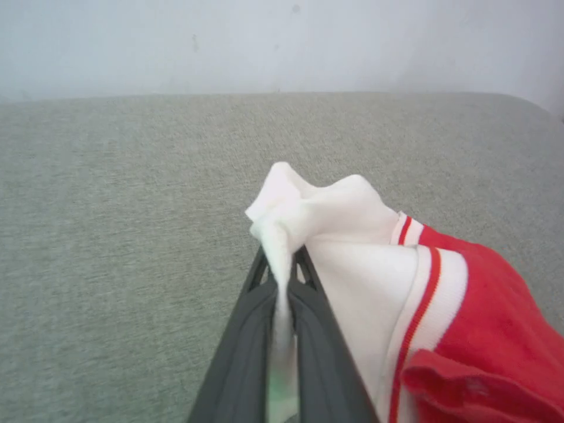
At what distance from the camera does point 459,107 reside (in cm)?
34.9

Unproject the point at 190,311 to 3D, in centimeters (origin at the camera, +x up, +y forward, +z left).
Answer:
(-4.9, 14.5, 4.5)

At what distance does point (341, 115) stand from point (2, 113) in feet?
0.94

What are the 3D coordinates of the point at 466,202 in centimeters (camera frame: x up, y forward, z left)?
(0.7, 22.9, -15.0)

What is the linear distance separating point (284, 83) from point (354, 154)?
24.0 centimetres

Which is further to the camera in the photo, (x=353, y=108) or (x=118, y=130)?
(x=353, y=108)

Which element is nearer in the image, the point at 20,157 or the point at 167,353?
the point at 167,353

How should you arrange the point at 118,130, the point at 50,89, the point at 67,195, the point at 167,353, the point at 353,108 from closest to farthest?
1. the point at 167,353
2. the point at 67,195
3. the point at 118,130
4. the point at 353,108
5. the point at 50,89

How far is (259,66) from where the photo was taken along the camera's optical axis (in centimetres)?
39.9

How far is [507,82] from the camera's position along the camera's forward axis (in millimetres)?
535

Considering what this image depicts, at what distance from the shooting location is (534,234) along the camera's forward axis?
22.1 centimetres

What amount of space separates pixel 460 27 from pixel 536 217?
34.2cm

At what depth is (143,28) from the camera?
327mm

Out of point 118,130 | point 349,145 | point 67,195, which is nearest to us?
point 67,195

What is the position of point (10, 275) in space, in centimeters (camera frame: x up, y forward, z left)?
(-3.2, 14.3, 13.3)

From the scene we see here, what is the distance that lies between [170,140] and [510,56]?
604 mm

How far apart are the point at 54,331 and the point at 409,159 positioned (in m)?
0.27

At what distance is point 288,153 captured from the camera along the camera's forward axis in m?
0.23

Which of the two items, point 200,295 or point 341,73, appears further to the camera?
point 341,73

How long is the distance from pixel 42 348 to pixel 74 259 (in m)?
0.04

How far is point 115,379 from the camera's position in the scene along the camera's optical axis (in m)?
0.12

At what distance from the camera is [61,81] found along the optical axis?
0.35 meters

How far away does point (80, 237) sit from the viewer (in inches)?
6.34
